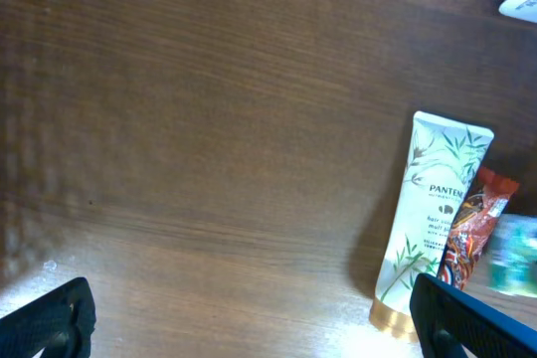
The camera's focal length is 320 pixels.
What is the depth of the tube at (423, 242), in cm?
30.4
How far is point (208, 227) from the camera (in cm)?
33.4
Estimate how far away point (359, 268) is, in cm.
34.5
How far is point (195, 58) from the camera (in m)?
0.300
